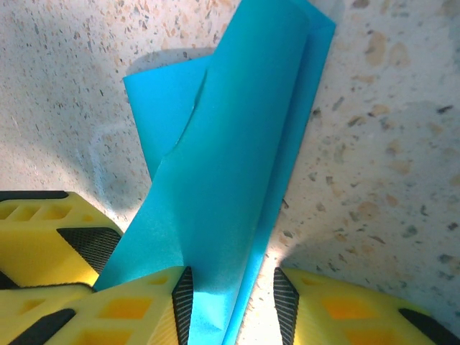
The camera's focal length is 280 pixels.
how much left or right till im lined up with the teal paper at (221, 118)
No need to be exact. Answer: 4 mm to the left
Depth estimate for the teal paper, please. No need to be exact. Answer: approx. 67 mm
